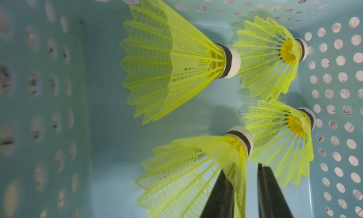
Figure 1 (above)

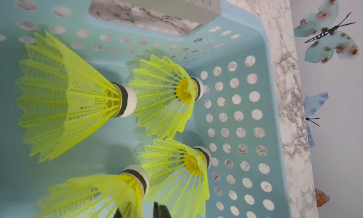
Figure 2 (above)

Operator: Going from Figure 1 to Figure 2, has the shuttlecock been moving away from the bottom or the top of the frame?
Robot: The top
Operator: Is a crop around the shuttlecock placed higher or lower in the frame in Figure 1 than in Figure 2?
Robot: Higher
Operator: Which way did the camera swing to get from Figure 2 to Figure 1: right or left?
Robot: Left
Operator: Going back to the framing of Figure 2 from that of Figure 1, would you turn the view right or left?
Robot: Right
